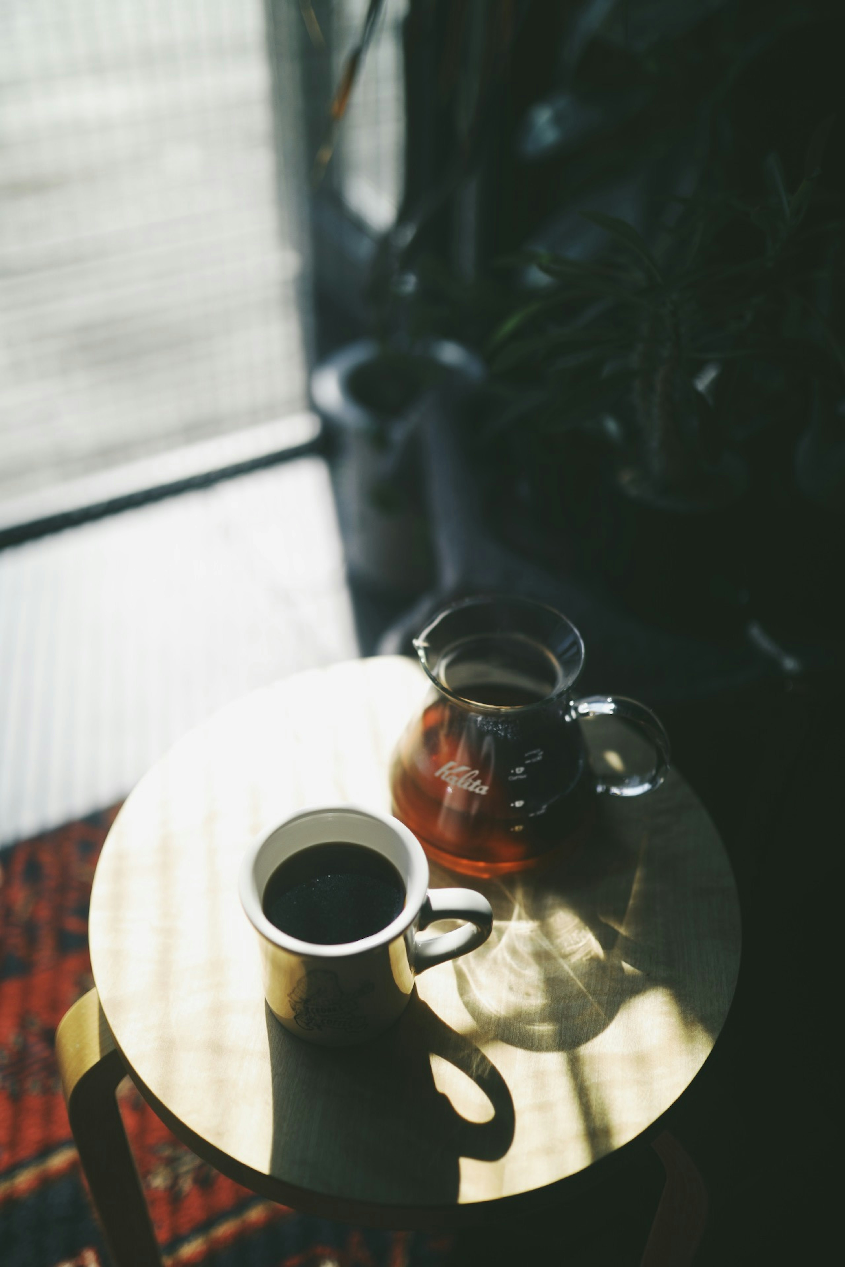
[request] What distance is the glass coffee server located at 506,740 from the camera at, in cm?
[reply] around 59.9 centimeters
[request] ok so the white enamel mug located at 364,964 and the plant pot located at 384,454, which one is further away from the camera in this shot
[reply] the plant pot
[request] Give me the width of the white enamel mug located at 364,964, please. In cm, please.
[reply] around 10.8 centimeters
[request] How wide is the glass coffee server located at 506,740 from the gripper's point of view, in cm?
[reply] around 14.3 centimeters
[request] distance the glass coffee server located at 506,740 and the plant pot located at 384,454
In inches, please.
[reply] around 28.6 inches
